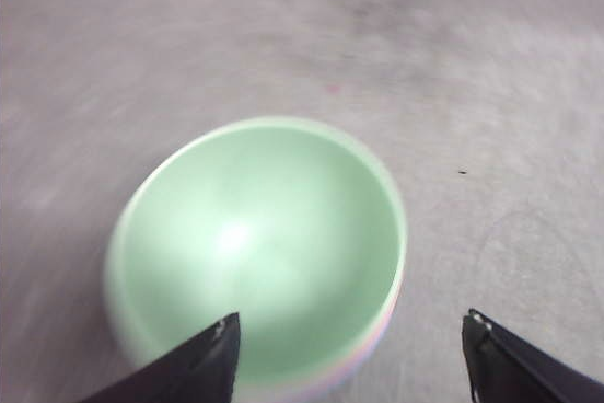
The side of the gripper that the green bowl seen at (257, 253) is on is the left.
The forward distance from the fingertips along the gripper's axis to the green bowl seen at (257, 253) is 6.9 inches.
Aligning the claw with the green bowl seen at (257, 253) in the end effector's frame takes 2.4 inches left and 2.2 inches down.
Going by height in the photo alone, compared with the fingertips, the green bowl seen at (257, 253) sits higher.
